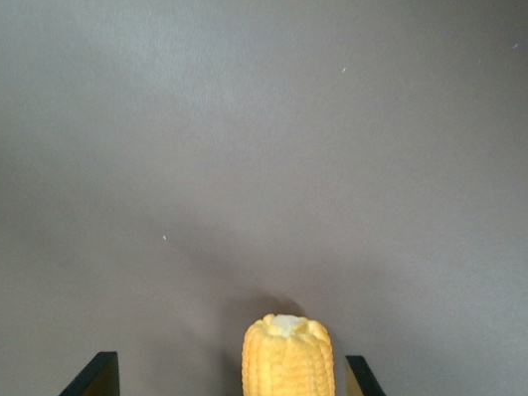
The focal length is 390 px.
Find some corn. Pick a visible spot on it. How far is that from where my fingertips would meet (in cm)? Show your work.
Where the fingertips would meet: pixel (234, 363), depth: about 16.4 cm
Corn: pixel (287, 350), depth: about 20.3 cm
Forward = object depth - fingertip depth = 20.3 - 16.4 = 3.9 cm
Right of the fingertips: about 2.6 cm
Down from the fingertips: about 0.8 cm
Straight-line distance = sqrt(forward^2 + right^2 + down^2) = sqrt(3.9^2 + 2.6^2 + 0.8^2) = 4.8 cm
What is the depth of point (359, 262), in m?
0.235
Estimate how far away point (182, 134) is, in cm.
23.3
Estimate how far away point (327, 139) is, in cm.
22.9
